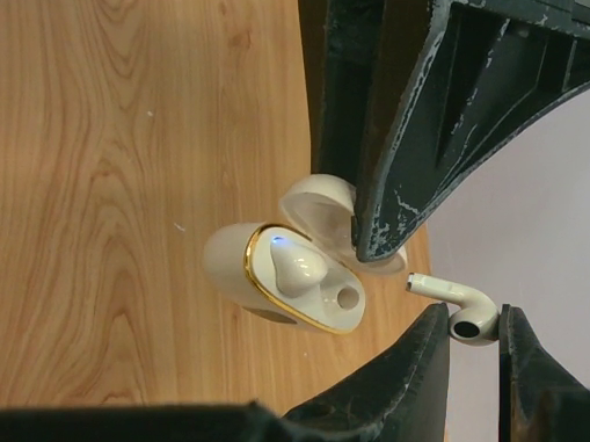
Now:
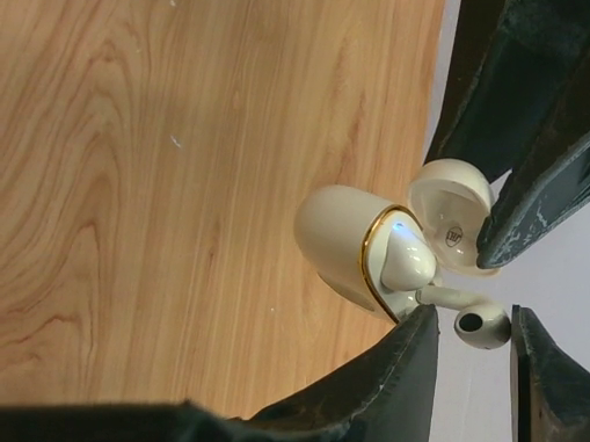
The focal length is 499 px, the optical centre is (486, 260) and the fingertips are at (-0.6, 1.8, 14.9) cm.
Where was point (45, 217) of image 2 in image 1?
[82, 314]
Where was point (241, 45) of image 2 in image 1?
[219, 132]
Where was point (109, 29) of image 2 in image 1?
[101, 149]
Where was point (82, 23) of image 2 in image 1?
[78, 151]
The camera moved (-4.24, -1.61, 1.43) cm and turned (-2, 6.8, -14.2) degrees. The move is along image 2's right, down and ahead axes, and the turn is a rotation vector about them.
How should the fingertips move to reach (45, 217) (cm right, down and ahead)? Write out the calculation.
Same point in image 1: (82, 314)
Lens distortion: small
Corrected for the turn = (82, 314) rotated by (2, -6.8, 14.2) degrees = (-26, 182)
Shift in x = -26 − 45 = -71 px
Pixels from centre = -26 − 486 = -512 px
Depth = (focal length × move right − pixels from centre × move ahead) / shift = (499 × (-4.24) − (-512) × 1.43) / (-71) = (-2115.76 − (-732.16)) / (-71) = -1383.6 / (-71) = 19.5 cm
Right of the camera ≈ -17.5 cm
Down from the camera ≈ -1.7 cm
From the fingertips = (right, down, depth) − fingertips = (-17.5, -1.7, 19.5) − (-0.6, 1.8, 14.9) = (-16.9, -3.5, 4.6) cm
Would closing now pinch that exact spot? no
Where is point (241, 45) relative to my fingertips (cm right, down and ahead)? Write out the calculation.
Same point in image 1: (219, 132)
Lens distortion: small
Corrected for the turn = (219, 132) rotated by (2, -6.8, 14.2) degrees = (181, 29)
Shift in x = 181 − 241 = -60 px
Pixels from centre = 181 − 486 = -305 px
Depth = (focal length × move right − pixels from centre × move ahead) / shift = (499 × (-4.24) − (-305) × 1.43) / (-60) = (-2115.76 − (-436.15)) / (-60) = -1679.61 / (-60) = 28.0 cm
Right of the camera ≈ -13.9 cm
Down from the camera ≈ -12.2 cm
From the fingertips = (right, down, depth) − fingertips = (-13.9, -12.2, 28.0) − (-0.6, 1.8, 14.9) = (-13.3, -14.0, 13.1) cm
Would closing now pinch that exact spot? no
